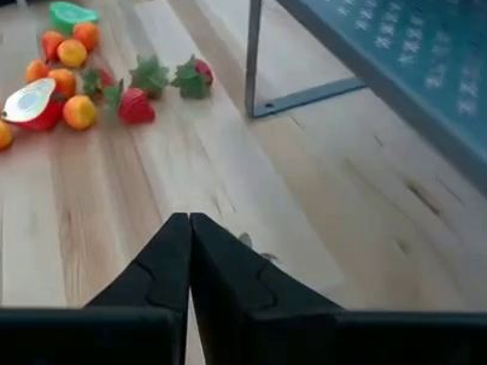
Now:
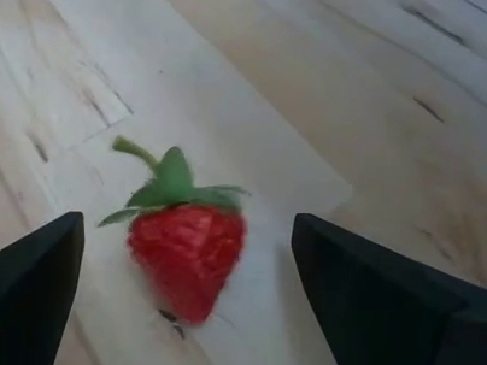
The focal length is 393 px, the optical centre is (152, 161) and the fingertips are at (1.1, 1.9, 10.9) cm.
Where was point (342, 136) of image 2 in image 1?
[347, 251]
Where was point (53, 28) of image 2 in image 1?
[200, 157]
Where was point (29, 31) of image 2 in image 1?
[187, 157]
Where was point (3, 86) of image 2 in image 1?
[170, 185]
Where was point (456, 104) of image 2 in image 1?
[421, 249]
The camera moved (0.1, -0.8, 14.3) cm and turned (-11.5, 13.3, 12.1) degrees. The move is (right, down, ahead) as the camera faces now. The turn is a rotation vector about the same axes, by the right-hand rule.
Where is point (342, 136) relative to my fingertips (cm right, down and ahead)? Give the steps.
In image 1: (347, 251)
Lens distortion: small
Without the rotation = (347, 251) rotated by (11.5, -13.3, -12.1) degrees = (247, 137)
Shift in x = 247 - 342 = -95 px
Pixels from centre = 247 - 152 = 95 px
Depth = (focal length × move right - pixels from centre × move ahead) / shift = (393 × 0.1 - 95 × 14.3) / (-95) = (39.3 - 1358.5) / (-95) = -1319.2 / (-95) = 13.9 cm
Right of the camera = (x - centre x) × depth / focal length = (342 - 152) × 13.9 / 393 = 6.7 cm
Down from the camera = (y - centre y) × depth / focal length = (136 - 161) × 13.9 / 393 = -0.9 cm
From the fingertips = (right, down, depth) - fingertips = (6.7, -0.9, 13.9) - (1.1, 1.9, 10.9) = (5.6, -2.8, 3.0) cm
Between the fingers? no
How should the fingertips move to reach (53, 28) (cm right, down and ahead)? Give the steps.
In image 1: (200, 157)
Lens distortion: small
Without the rotation = (200, 157) rotated by (11.5, -13.3, -12.1) degrees = (98, 77)
Shift in y = 77 - 28 = 49 px
Pixels from centre = 77 - 161 = -84 px
Depth = (focal length × move down - pixels from centre × move ahead) / shift = (393 × (-0.8) - (-84) × 14.3) / 49 = (-314.4 - (-1201.2)) / 49 = 886.8 / 49 = 18.1 cm
Right of the camera = (x - centre x) × depth / focal length = (53 - 152) × 18.1 / 393 = -4.6 cm
Down from the camera = (y - centre y) × depth / focal length = (28 - 161) × 18.1 / 393 = -6.1 cm
From the fingertips = (right, down, depth) - fingertips = (-4.6, -6.1, 18.1) - (1.1, 1.9, 10.9) = (-5.7, -8.0, 7.2) cm
Between the fingers? no
